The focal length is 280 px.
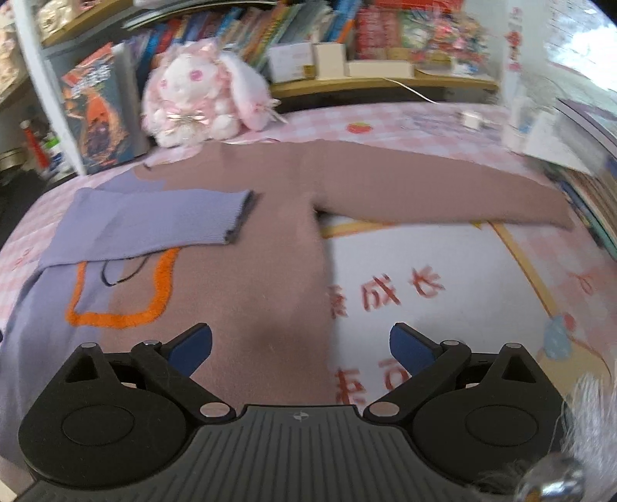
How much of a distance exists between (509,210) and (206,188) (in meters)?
0.33

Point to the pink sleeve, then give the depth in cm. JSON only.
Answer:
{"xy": [443, 192], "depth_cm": 25.7}

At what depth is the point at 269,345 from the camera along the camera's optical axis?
6.93 inches

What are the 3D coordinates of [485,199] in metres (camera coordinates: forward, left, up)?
(0.243, -0.189, 0.058)

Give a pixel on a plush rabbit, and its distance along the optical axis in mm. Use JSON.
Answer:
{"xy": [196, 92], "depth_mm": 362}

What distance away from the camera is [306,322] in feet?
0.60

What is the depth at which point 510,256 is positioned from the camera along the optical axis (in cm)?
19.8

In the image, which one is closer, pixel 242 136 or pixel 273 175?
pixel 273 175

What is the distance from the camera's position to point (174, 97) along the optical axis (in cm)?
37.1

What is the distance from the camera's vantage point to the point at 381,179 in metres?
0.28

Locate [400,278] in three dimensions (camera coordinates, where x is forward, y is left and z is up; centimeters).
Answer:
(20.4, -7.6, -1.6)

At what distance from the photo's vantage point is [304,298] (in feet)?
0.65

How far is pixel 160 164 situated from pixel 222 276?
0.912 feet

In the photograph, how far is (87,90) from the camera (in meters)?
0.36

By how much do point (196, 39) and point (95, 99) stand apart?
0.22 meters

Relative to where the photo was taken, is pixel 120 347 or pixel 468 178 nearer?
pixel 120 347

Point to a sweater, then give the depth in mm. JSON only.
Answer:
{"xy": [269, 239], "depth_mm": 245}

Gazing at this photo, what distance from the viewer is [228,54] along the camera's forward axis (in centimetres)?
35.5

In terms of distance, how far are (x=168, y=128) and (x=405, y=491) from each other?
51.1 cm
